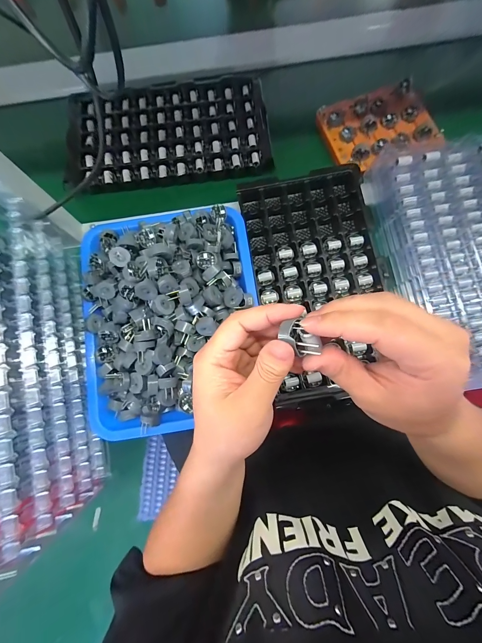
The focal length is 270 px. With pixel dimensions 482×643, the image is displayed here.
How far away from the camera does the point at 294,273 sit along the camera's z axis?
0.412 m

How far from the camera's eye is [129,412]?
38.0cm

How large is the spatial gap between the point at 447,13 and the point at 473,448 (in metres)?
1.646

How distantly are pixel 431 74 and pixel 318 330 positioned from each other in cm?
169.8

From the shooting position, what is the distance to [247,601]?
8.07 inches

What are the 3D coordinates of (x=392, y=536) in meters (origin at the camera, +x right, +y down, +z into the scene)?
(0.138, 0.196, 0.243)

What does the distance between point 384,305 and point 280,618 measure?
9.08 inches

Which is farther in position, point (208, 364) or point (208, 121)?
point (208, 121)

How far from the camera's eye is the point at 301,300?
413 millimetres

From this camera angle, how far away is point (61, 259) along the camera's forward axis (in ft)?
1.280

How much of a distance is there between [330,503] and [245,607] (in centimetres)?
14.5

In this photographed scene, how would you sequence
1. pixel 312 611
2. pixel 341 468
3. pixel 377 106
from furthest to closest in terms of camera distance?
1. pixel 377 106
2. pixel 341 468
3. pixel 312 611

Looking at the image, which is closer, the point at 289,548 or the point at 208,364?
the point at 208,364

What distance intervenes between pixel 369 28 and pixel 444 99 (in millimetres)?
487

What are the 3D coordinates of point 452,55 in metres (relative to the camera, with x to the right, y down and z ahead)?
(0.881, -1.107, 1.110)

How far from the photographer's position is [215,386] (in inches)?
7.65

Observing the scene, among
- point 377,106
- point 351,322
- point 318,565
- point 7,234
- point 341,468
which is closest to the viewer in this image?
point 351,322

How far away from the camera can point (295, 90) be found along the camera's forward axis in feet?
5.264

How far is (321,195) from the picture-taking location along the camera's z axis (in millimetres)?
463

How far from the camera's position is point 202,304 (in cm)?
36.4

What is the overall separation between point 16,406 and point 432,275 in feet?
1.748

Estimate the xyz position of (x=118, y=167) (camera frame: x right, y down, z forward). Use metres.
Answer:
(-0.219, -0.277, 0.478)

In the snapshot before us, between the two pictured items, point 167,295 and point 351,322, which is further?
point 167,295
